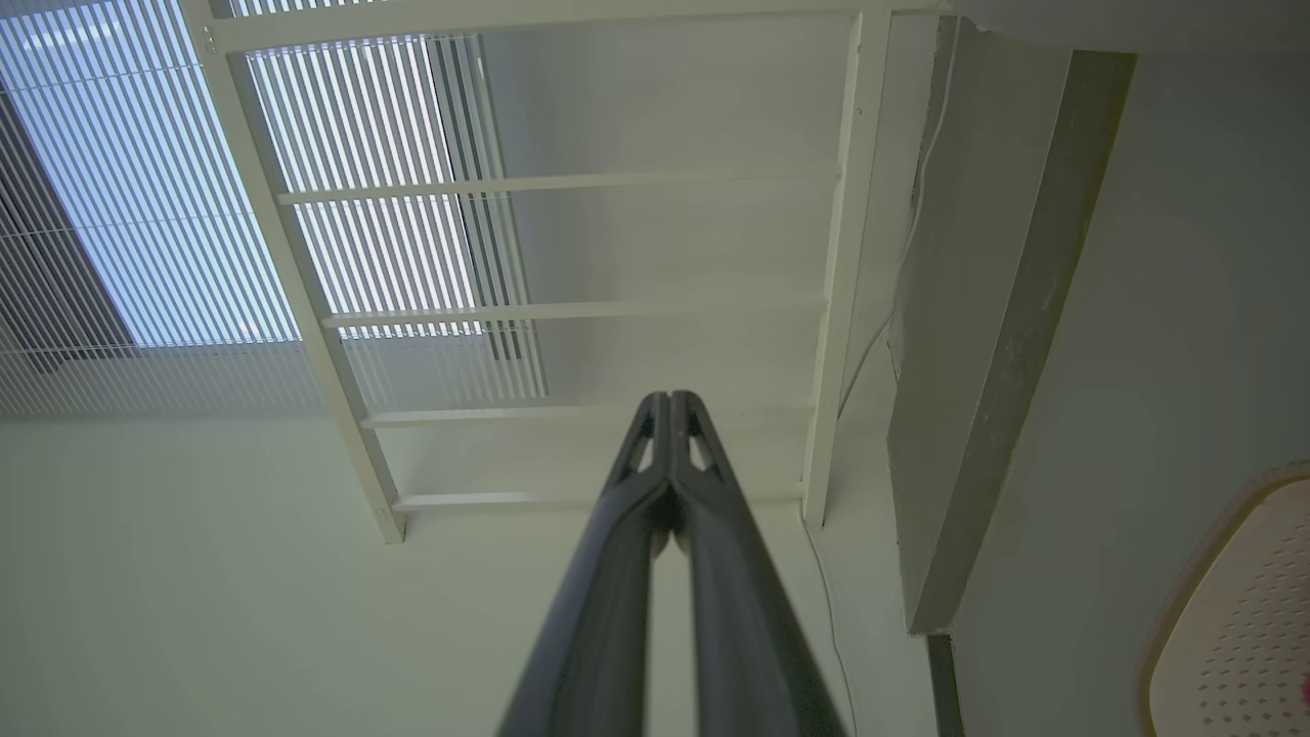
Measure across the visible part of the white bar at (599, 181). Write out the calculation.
True size ~ 78.6 cm
Endpoints: (277, 196), (838, 170)
Size in pixels = sqrt((838 - 277)**2 + (196 - 170)**2) = 562 px
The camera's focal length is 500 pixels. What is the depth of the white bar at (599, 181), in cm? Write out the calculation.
Distance = focal length * true size / size in pixels = 500 * 78.6 / 562 = 69.9 cm
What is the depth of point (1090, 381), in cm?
56.3
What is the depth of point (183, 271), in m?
1.02
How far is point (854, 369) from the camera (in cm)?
100.8
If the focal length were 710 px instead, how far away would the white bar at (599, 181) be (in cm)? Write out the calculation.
Distance = focal length * true size / size in pixels = 710 * 78.6 / 562 = 99.3 cm
